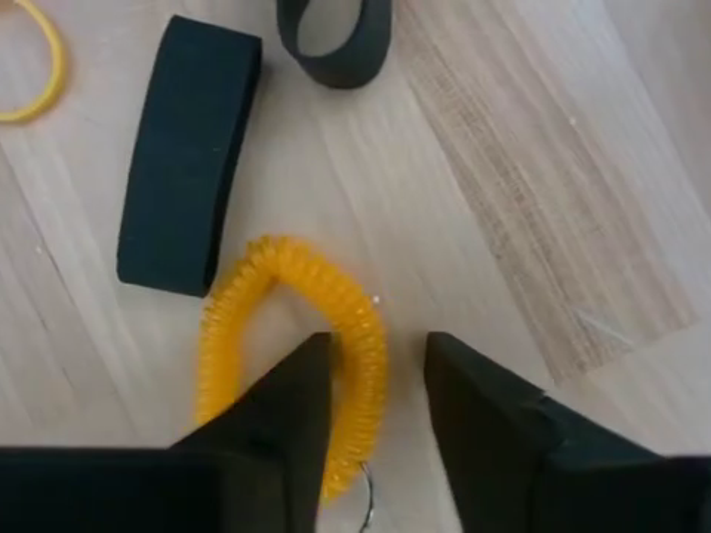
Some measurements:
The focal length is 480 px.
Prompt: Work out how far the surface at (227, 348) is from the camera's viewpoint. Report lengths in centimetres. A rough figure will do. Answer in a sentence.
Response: The range from the camera to the surface at (227, 348) is 9 cm.

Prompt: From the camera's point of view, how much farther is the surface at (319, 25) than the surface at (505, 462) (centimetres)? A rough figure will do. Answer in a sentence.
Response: The surface at (319, 25) is farther from the camera than the surface at (505, 462) by 2 cm.

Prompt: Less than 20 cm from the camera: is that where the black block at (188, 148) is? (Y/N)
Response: Y

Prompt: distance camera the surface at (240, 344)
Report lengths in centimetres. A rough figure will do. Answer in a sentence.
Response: The surface at (240, 344) is at a depth of 9 cm.

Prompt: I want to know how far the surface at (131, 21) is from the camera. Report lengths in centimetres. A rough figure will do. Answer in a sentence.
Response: From the look of it, the surface at (131, 21) is 9 cm from the camera.

